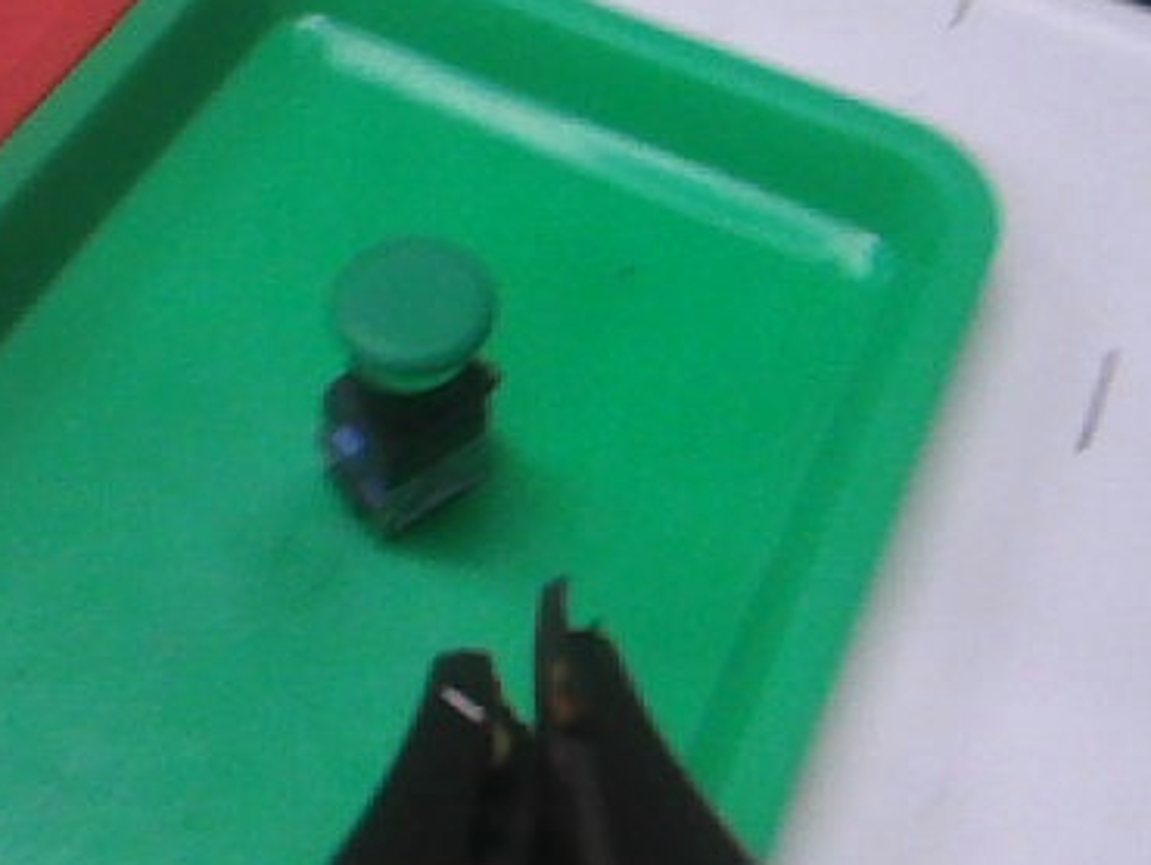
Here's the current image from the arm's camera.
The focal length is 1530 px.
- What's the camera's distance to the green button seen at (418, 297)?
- approximately 34.2 cm
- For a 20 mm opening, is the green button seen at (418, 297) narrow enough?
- no
